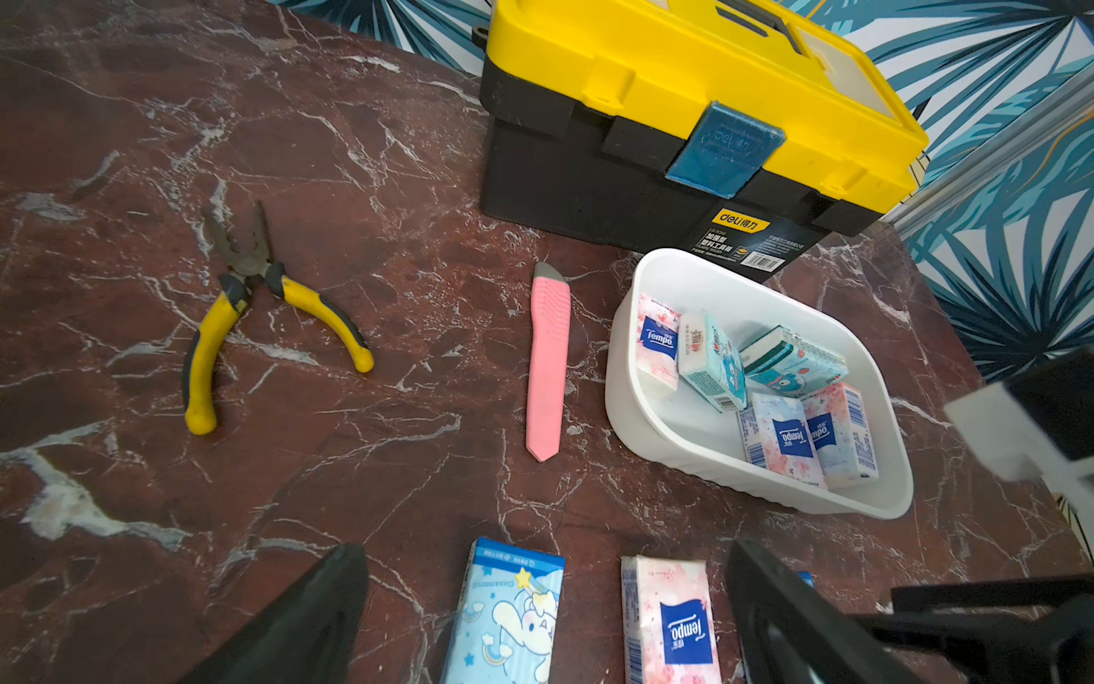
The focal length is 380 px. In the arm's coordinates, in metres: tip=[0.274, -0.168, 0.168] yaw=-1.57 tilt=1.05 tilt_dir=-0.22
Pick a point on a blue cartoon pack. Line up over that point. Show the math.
Blue cartoon pack: pixel (503, 632)
Spot straight below the gripper: (446, 574)
Offset right in the picture ≈ 0.028 m
Offset up in the picture ≈ -0.025 m
Picture right, in the arm's axes = (cos(yaw), sin(yaw)) = (cos(-1.57), sin(-1.57)) = (0.001, -1.000)
Picture up, in the arm's axes = (-sin(yaw), cos(yaw)) = (1.000, 0.001)
Move = offset right × picture right + offset up × picture up = 0.028 × (0.001, -1.000) + (-0.025) × (1.000, 0.001) = (-0.025, -0.028) m
Goal = tip + move = (0.274, -0.168) + (-0.025, -0.028) = (0.249, -0.196) m
Distance to move = √((-0.025)² + (-0.028)²) = 0.038 m
Already lined up (within 0.02 m)? 0.038 ≥ 0.02, so no
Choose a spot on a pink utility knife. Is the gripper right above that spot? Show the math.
Pink utility knife: pixel (548, 283)
Spot straight below the gripper: (446, 574)
Offset right in the picture ≈ 0.057 m
Offset up in the picture ≈ 0.202 m
Picture right, in the arm's axes = (cos(yaw), sin(yaw)) = (cos(-1.57), sin(-1.57)) = (0.001, -1.000)
Picture up, in the arm's axes = (-sin(yaw), cos(yaw)) = (1.000, 0.001)
Move = offset right × picture right + offset up × picture up = 0.057 × (0.001, -1.000) + 0.202 × (1.000, 0.001) = (0.202, -0.057) m
Goal = tip + move = (0.274, -0.168) + (0.202, -0.057) = (0.476, -0.225) m
Distance to move = √(0.202² + (-0.057)²) = 0.210 m
Lined up (within 0.02 m)? 0.210 ≥ 0.02, so no
